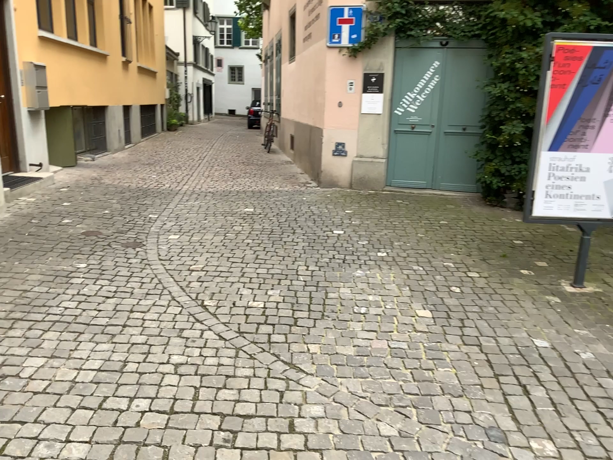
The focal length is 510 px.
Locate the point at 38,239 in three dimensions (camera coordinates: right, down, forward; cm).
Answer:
(-240, 9, 465)

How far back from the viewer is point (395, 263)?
453cm

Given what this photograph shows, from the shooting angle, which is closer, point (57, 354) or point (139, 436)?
point (139, 436)

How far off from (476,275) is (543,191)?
86 cm

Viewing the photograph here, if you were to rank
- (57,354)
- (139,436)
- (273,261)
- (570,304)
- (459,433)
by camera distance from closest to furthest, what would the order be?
(139,436)
(459,433)
(57,354)
(570,304)
(273,261)

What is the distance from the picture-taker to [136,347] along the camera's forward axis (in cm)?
289

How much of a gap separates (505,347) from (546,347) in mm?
265

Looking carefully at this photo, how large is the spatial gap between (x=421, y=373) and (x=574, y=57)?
2.58 meters

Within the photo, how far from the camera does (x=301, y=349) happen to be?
9.86ft

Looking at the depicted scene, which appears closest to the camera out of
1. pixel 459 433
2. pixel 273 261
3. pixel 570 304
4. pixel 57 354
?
pixel 459 433

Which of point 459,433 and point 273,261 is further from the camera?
point 273,261

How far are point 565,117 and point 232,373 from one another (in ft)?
9.94

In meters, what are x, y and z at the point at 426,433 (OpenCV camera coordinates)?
(0.57, 0.93, 2.32)

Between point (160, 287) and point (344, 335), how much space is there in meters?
1.48

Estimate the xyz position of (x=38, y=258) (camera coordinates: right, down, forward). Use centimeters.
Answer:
(-215, 23, 416)

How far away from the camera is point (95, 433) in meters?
2.15

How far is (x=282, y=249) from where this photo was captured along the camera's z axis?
4.84 m

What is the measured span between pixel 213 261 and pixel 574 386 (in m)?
2.88

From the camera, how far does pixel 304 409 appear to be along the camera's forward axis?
244 cm

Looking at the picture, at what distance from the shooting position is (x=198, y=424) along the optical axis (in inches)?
89.3

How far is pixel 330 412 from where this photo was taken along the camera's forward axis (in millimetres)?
2434

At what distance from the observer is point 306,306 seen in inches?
142

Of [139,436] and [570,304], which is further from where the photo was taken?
[570,304]
